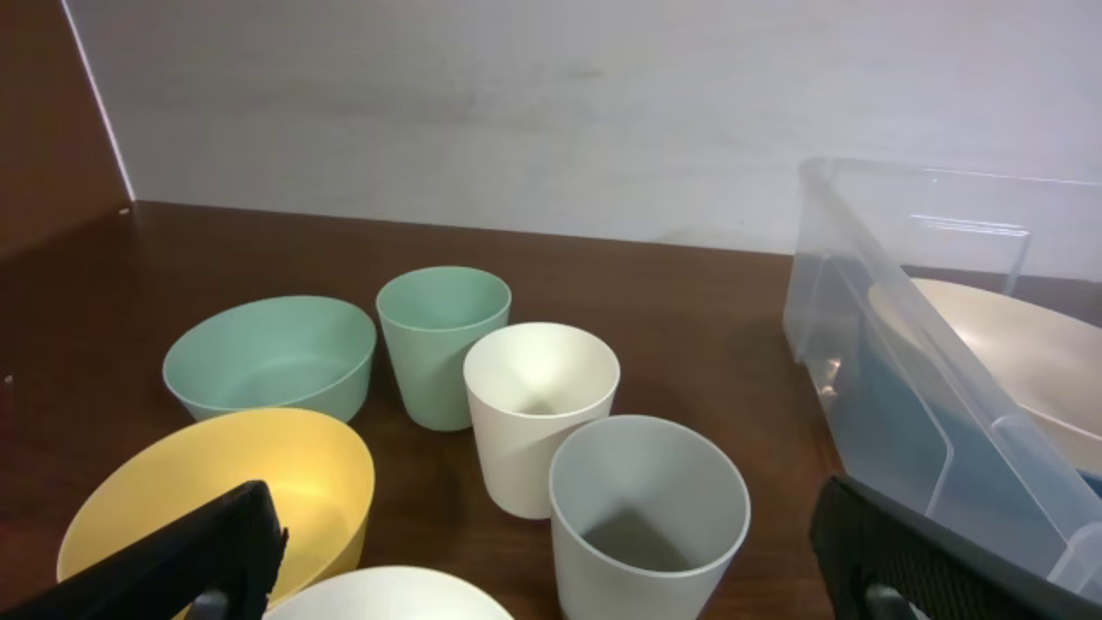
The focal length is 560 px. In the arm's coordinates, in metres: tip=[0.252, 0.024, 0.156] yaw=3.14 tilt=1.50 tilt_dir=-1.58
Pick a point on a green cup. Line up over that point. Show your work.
Green cup: at (441, 303)
Going straight down, the gripper lands: below the image
Error right in the image ≈ -0.067 m
Error up in the image ≈ 0.258 m
Image right, in the arm's axes = (cos(yaw), sin(yaw)) = (cos(3.14), sin(3.14)) = (-1.000, 0.002)
Image up, in the arm's axes = (-sin(yaw), cos(yaw)) = (-0.002, -1.000)
Move = error right * image right + error up * image up = -0.067 * (-1.000, 0.002) + 0.258 * (-0.002, -1.000) = (0.066, -0.258) m
New position = tip + move = (0.252, 0.024) + (0.066, -0.258) = (0.318, -0.234) m
Length of the move = sqrt(0.066^2 + (-0.258)^2) = 0.266 m
Lined up before the move (within 0.02 m)? 0.266 >= 0.02, so no
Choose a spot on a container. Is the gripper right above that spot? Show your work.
Container: at (939, 441)
Going straight down, the gripper lands: below the image
Error right in the image ≈ 0.156 m
Error up in the image ≈ 0.095 m
Image right, in the arm's axes = (cos(yaw), sin(yaw)) = (cos(3.14), sin(3.14)) = (-1.000, 0.002)
Image up, in the arm's axes = (-sin(yaw), cos(yaw)) = (-0.002, -1.000)
Move = error right * image right + error up * image up = 0.156 * (-1.000, 0.002) + 0.095 * (-0.002, -1.000) = (-0.156, -0.095) m
New position = tip + move = (0.252, 0.024) + (-0.156, -0.095) = (0.096, -0.071) m
Length of the move = sqrt((-0.156)^2 + (-0.095)^2) = 0.183 m
Lined up (within 0.02 m)? 0.183 >= 0.02, so no
